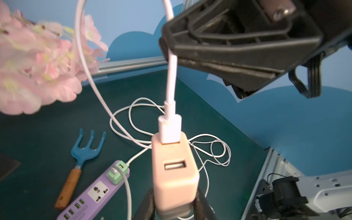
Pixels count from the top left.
(1) Depth reading at the pink charger block near (174, 172), in mm? Answer in JSON.
Solution: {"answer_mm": 72}
(2) Describe the move, relative to the hand, that would put the fingertips at the purple power strip near (91, 192). (in mm) Answer in JSON. Use signs: + is right and down and forward.
Solution: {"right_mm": -185, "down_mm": 173, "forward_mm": 116}
(3) The pink charger block near (174, 172): lateral and vertical shift needed to align the TCP, in mm? Answer in JSON. Positive means right and down.
Solution: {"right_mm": 0, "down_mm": -30}
(4) In the left-right direction, how far is the blue hand rake near (83, 151) from the fingers, in mm? Answer in JSON. Positive means right.
Solution: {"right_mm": -248}
(5) Is the gripper currently to the right of the green adapter near (114, 178), so that it must move left? Answer in JSON.
Solution: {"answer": true}
(6) How much further along its pointing direction must the tool tip go to reach the level of the blue hand rake near (83, 151), in mm? Answer in JSON.
Solution: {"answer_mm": 203}
